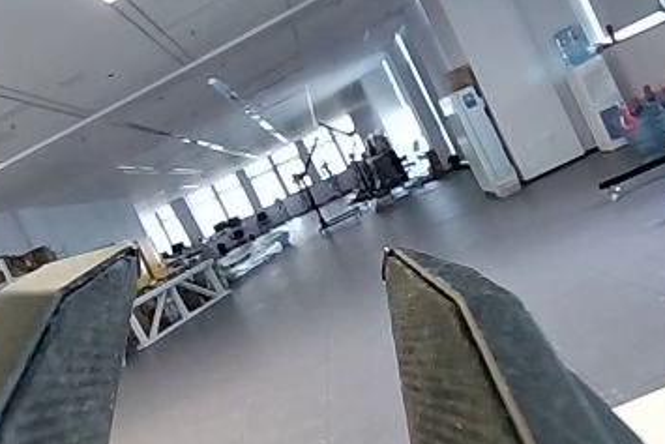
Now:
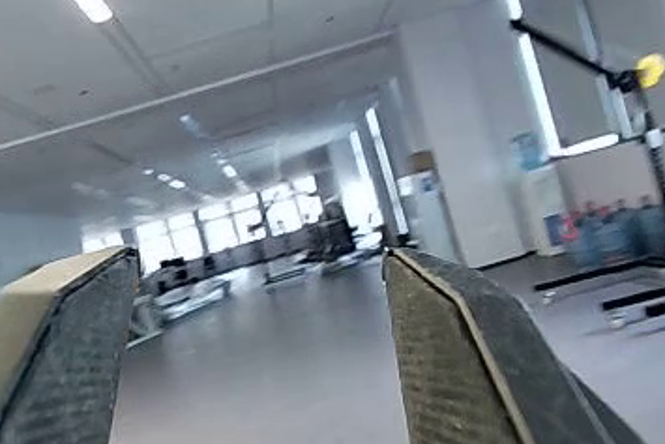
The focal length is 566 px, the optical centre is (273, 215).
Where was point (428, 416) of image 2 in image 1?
on the gripper
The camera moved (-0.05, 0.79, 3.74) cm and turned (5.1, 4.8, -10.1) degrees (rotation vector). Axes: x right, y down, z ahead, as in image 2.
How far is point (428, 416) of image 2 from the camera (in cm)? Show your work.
Match in image 1: it moves with the camera, so can't triangulate
Estimated depth ≈ 7.9 cm
